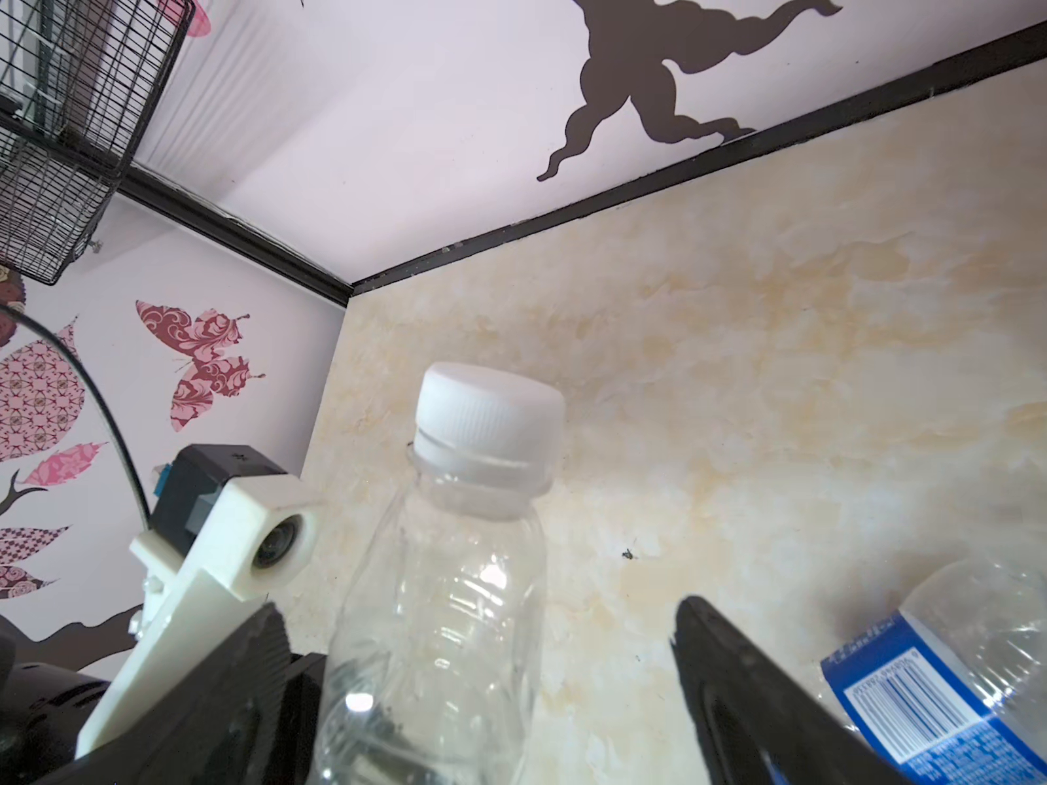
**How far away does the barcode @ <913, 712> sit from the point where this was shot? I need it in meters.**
0.172 m

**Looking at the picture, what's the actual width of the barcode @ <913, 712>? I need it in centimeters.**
3.3 cm

